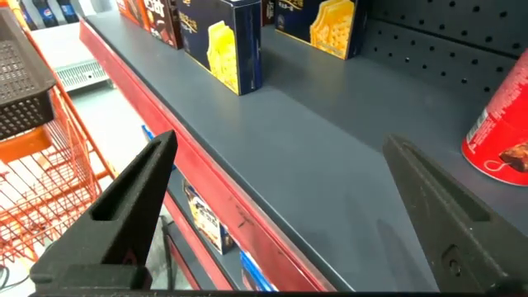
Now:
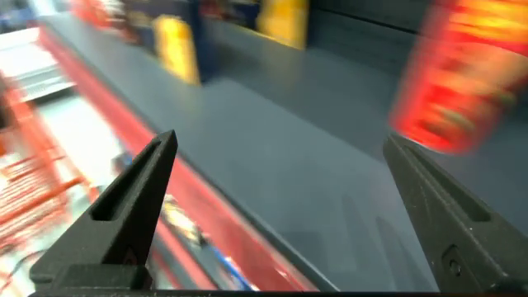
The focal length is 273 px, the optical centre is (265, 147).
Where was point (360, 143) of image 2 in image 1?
hidden
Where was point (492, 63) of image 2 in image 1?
out of view
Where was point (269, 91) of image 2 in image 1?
[315, 103]
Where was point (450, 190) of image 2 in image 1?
on the gripper
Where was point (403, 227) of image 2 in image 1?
hidden
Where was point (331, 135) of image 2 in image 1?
[387, 158]
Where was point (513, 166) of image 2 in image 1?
out of view
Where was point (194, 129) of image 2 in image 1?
[236, 141]
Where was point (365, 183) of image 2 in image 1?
hidden
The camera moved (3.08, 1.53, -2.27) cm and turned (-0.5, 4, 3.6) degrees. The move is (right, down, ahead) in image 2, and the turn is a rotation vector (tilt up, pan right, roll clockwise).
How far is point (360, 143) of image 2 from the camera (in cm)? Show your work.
Match in image 1: hidden, so can't triangulate
Depth by eye ≈ 30.0 cm
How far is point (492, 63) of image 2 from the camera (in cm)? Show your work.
Match in image 1: out of view, so can't triangulate
Depth by eye ≈ 23.8 cm
